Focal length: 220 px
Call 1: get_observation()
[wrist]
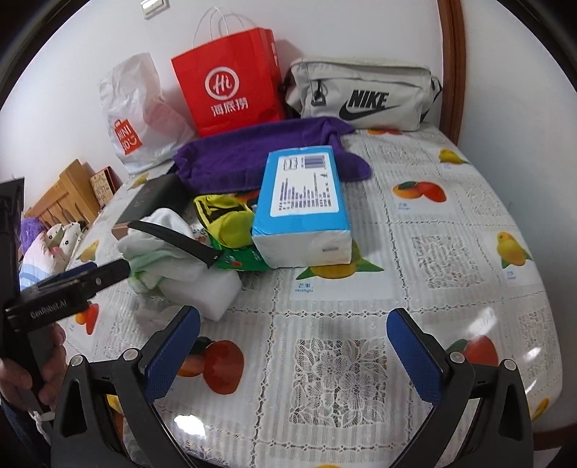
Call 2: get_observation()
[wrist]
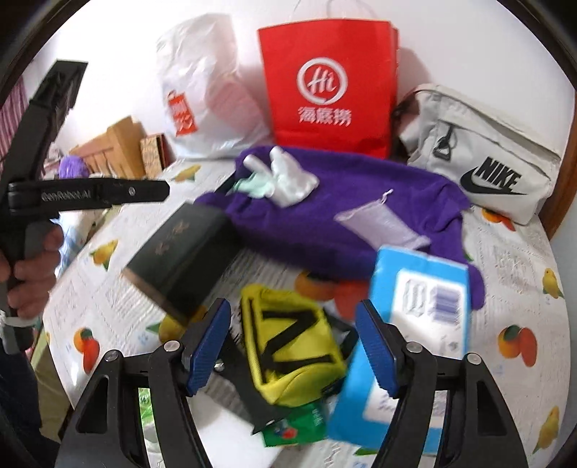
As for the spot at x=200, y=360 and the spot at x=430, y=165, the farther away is the spot at x=430, y=165.
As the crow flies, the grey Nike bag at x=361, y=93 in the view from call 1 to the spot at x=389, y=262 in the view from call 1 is 38.1 cm.
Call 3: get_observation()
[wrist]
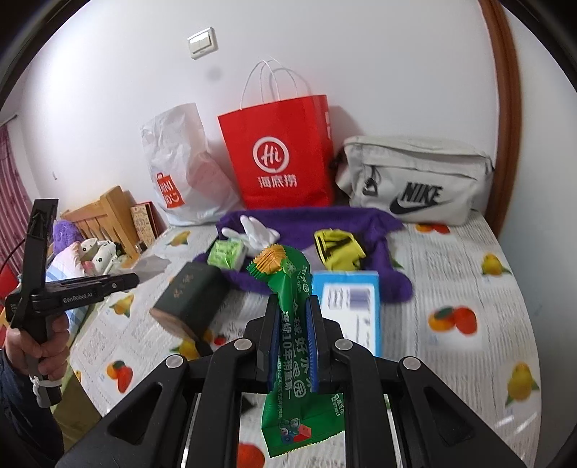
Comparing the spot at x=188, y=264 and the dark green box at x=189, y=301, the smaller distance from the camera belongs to the dark green box at x=189, y=301.
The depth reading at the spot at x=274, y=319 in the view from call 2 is 17.7 cm.
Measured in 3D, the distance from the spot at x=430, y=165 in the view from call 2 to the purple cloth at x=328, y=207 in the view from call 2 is 19.6 cm.
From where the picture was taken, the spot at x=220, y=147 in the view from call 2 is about 40.8 cm away.
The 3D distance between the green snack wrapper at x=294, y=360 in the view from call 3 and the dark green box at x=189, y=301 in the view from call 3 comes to 25.1 cm.
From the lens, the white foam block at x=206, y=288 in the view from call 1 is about 18.7 cm away.
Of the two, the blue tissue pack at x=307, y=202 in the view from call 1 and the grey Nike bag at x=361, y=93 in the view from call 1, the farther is the grey Nike bag.
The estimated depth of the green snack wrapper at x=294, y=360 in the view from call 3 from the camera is 9.2 cm.
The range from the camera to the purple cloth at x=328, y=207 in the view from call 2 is 30.1 cm.
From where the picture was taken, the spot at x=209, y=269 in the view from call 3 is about 33.9 cm away.
